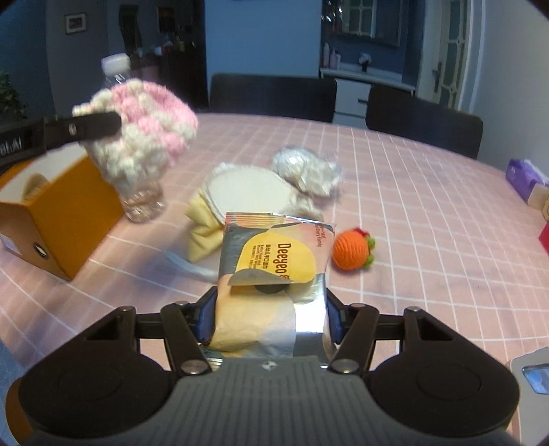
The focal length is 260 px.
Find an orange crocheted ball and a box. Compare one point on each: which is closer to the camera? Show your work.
Orange crocheted ball: at (351, 254), depth ~ 25.3 cm
Box: at (54, 230), depth ~ 20.6 cm
Comparison: 20.6 < 25.3
Closer to the camera: box
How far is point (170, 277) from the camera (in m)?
0.259
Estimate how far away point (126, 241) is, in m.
0.299
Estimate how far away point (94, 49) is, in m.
1.522
